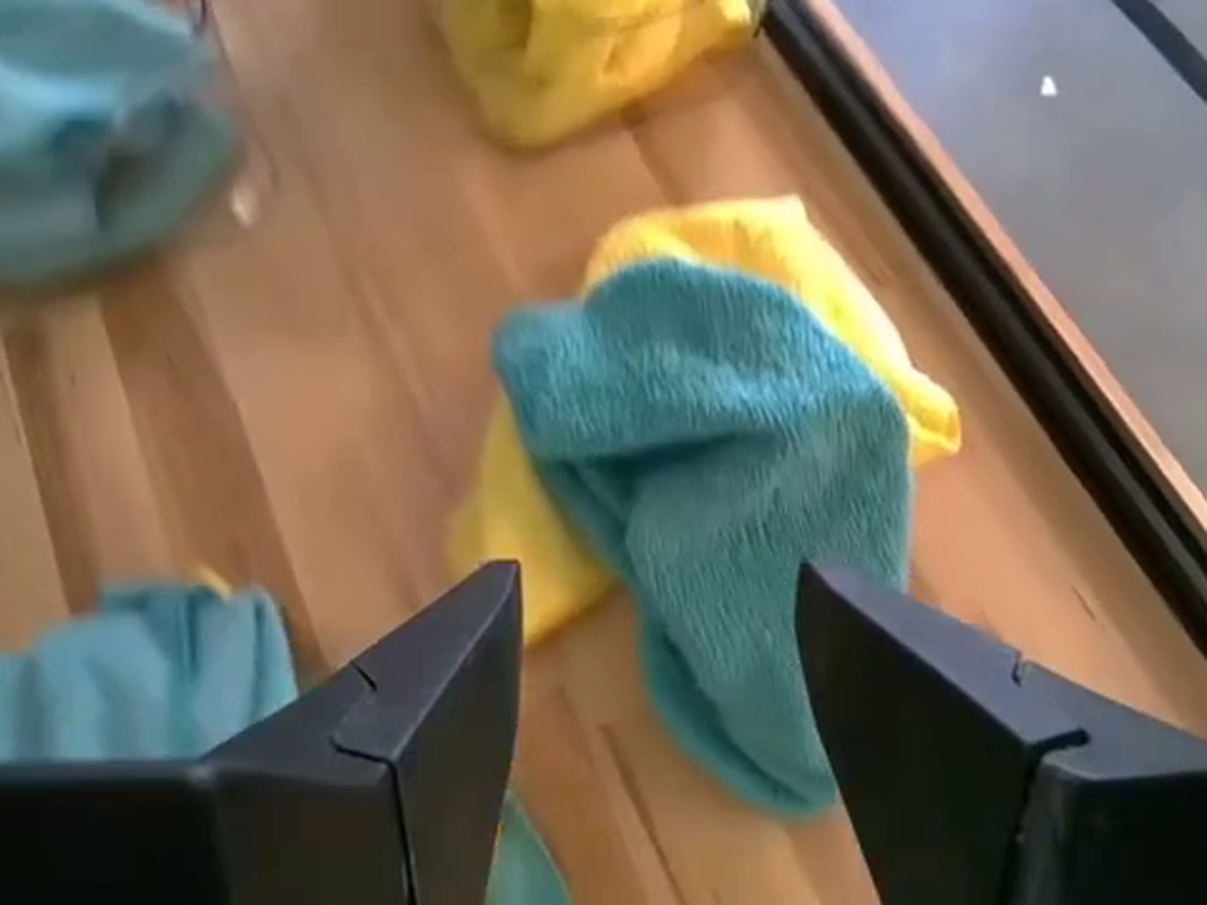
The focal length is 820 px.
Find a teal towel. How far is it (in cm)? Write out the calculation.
Position in the image: (710, 423)
Edge pixels: (627, 581), (905, 440)
Span in the image = √((905 - 627)² + (581 - 440)²) = 312 px
Real span ≈ 11.2 cm
Depth = focal length × real span / span in the image = 820 × 11.2 / 312 = 29.4 cm
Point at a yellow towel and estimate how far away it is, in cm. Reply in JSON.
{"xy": [755, 237], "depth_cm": 36.3}
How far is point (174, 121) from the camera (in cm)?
37.1
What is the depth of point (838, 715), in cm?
9.1
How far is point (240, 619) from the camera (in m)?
0.271
